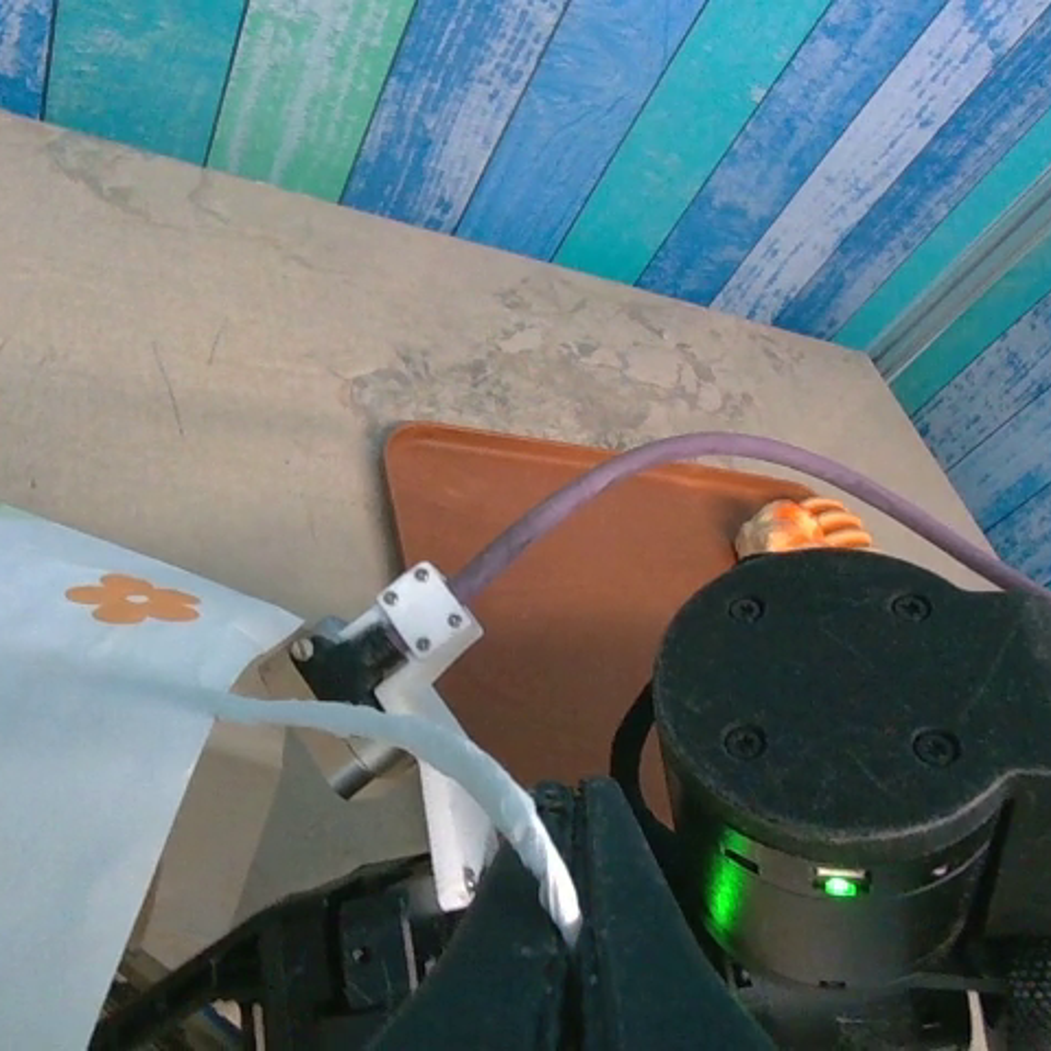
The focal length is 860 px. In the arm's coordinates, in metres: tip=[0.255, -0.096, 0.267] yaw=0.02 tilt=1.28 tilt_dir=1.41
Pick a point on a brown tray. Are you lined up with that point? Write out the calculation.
Brown tray: pixel (574, 618)
Going straight down, the gripper lands at: (307, 1028)
Gap right in the image ~ 0.144 m
Gap up in the image ~ 0.249 m
Image right, in the arm's axes = (cos(yaw), sin(yaw)) = (cos(0.02), sin(0.02)) = (1.000, 0.020)
Image up, in the arm's axes = (-sin(yaw), cos(yaw)) = (-0.020, 1.000)
Move = gap right * image right + gap up * image up = 0.144 * (1.000, 0.020) + 0.249 * (-0.020, 1.000) = (0.139, 0.252) m
Target = tip + move = (0.255, -0.096) + (0.139, 0.252) = (0.394, 0.156) m
Distance to move = sqrt(0.139**2 + 0.252**2) = 0.288 m
Lined up (within 0.02 m)? 0.288 >= 0.02, so no
